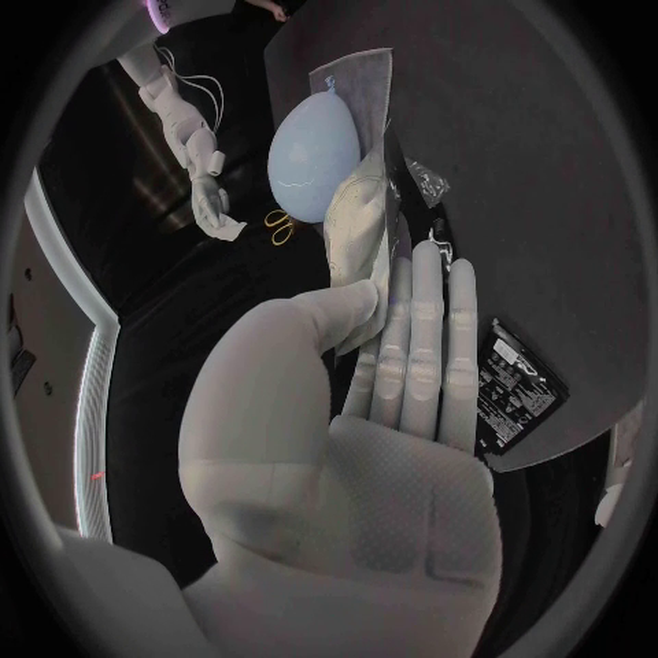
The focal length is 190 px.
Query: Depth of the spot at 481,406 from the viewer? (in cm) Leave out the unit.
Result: 20
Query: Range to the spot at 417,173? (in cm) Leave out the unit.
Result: 22
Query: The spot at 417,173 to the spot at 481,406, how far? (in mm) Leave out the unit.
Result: 281
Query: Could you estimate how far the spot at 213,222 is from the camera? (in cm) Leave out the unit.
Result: 47
